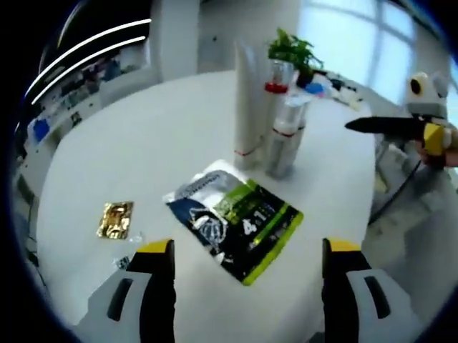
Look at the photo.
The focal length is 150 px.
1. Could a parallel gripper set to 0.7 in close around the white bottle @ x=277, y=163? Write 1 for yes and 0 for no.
0
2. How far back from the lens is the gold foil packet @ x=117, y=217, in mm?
162
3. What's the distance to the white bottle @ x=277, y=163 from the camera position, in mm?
213
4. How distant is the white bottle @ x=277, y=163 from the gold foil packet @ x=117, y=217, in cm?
25.6
